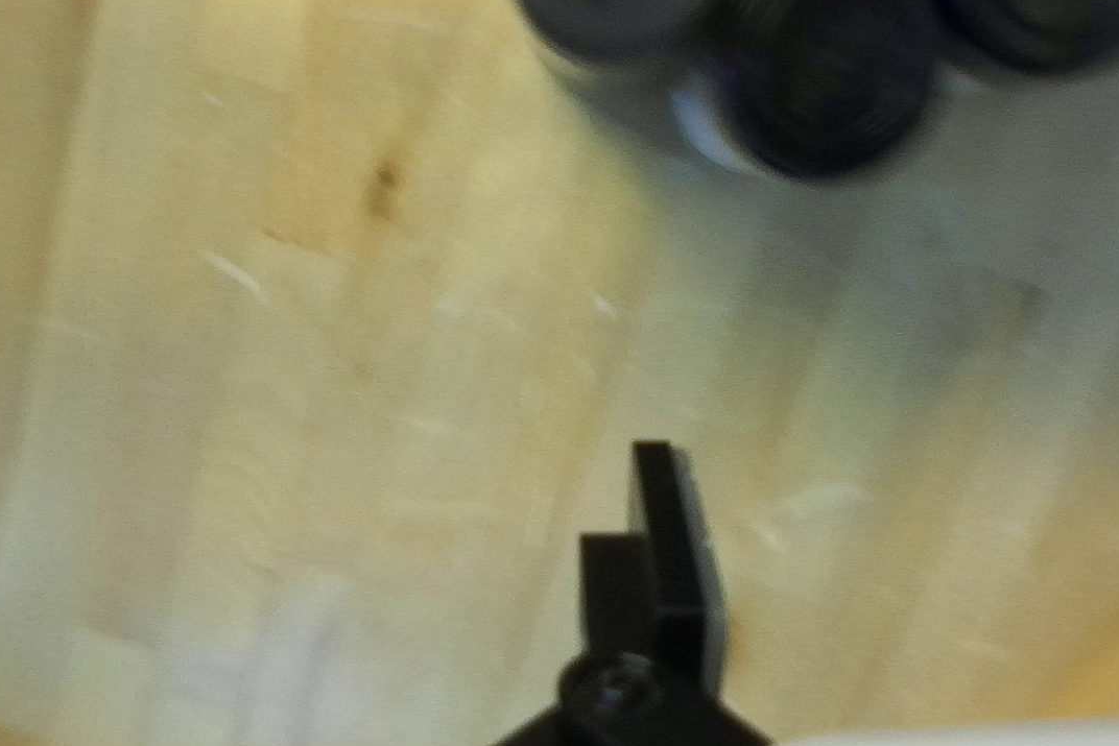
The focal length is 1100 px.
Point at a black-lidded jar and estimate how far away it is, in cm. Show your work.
Location: (799, 101)
Edges: (717, 14), (919, 117)
Apparent size = √((919 - 717)² + (117 - 14)²) = 227 px
True size ≈ 4.4 cm
Depth = focal length · true size / apparent size = 1100 · 4.4 / 227 = 21.3 cm
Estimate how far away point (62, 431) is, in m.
0.342
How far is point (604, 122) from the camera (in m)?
0.314
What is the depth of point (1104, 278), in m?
0.322
